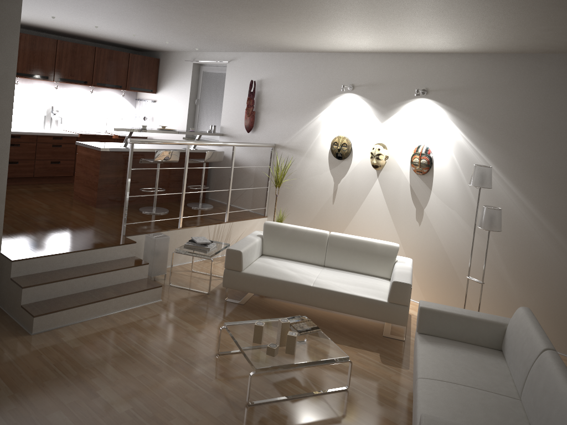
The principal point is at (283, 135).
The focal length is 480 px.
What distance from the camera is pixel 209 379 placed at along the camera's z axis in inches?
136

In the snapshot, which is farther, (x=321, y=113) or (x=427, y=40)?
(x=321, y=113)

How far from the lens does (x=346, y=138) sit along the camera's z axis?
20.0ft

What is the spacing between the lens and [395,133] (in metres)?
5.70

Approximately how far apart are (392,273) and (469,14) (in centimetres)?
250

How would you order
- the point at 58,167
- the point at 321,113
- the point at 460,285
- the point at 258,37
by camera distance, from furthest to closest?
the point at 58,167 > the point at 321,113 > the point at 258,37 > the point at 460,285

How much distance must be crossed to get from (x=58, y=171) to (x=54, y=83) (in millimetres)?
1514

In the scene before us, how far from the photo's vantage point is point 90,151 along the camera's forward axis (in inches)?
254

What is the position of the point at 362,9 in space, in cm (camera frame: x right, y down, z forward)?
(60, -96, 371)

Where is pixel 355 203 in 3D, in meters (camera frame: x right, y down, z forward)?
(0.89, 0.85, 6.01)

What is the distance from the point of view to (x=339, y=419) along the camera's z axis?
125 inches

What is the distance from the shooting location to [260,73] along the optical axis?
713 cm

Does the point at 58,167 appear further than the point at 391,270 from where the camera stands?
Yes

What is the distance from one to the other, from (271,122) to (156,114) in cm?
279

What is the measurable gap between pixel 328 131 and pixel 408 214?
149 centimetres

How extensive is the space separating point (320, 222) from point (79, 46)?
15.2ft

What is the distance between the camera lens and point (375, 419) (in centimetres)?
321

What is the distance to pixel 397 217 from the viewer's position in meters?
5.63

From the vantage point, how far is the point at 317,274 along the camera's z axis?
15.7ft

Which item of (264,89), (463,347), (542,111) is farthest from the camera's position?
(264,89)

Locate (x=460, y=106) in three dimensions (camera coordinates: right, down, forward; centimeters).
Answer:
(191, -31, 520)

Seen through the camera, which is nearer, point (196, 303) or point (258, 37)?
point (196, 303)

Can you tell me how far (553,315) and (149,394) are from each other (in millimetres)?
3689
